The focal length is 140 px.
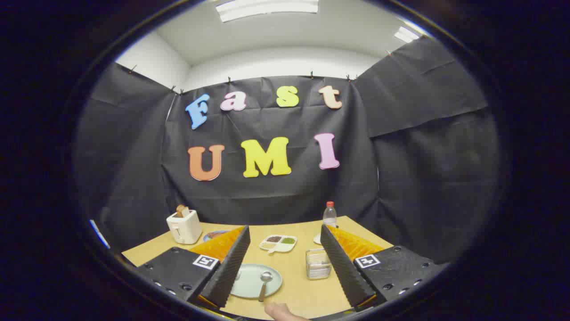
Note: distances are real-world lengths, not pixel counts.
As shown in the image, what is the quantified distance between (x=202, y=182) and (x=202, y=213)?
0.911 ft

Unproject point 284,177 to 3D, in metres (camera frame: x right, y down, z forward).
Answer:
(-0.030, 0.107, 1.014)

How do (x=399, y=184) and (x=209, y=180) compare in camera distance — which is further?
(x=209, y=180)

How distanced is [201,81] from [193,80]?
0.482 feet

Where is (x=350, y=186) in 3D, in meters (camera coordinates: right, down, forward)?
(0.464, 0.196, 1.010)

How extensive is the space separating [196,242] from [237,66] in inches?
70.89

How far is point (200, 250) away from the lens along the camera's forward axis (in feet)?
0.234

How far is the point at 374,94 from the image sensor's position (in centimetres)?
94.5

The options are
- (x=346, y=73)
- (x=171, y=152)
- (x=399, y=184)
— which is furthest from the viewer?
(x=346, y=73)

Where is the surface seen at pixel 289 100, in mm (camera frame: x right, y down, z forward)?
(5, -605, 1097)

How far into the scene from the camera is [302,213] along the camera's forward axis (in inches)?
38.97

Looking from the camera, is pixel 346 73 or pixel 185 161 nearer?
pixel 185 161

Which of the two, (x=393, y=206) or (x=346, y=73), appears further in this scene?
(x=346, y=73)

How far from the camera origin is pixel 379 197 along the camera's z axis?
93.2cm

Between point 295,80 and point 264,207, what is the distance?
1281 millimetres

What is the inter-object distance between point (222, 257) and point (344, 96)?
56.77 inches

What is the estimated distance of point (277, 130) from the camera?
105.5 cm

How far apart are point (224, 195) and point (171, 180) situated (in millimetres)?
516

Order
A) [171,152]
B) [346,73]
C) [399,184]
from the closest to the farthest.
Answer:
1. [399,184]
2. [171,152]
3. [346,73]

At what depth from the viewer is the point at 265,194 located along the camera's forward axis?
981mm

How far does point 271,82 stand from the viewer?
1.104 metres

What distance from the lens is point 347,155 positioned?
1046 mm

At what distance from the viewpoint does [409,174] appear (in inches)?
26.59
